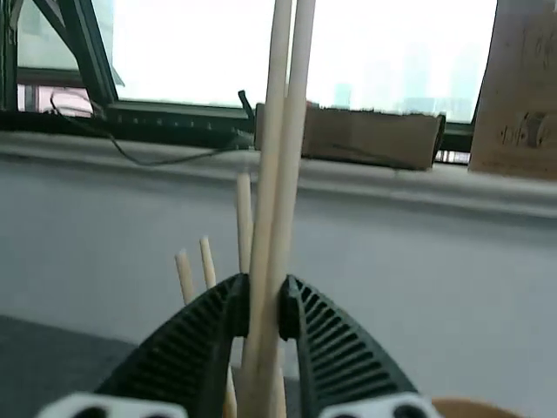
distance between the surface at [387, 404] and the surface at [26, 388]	488 mm
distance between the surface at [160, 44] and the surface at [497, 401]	828 mm
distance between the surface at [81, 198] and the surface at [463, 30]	669 mm
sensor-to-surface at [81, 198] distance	519 mm
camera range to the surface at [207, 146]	442 mm
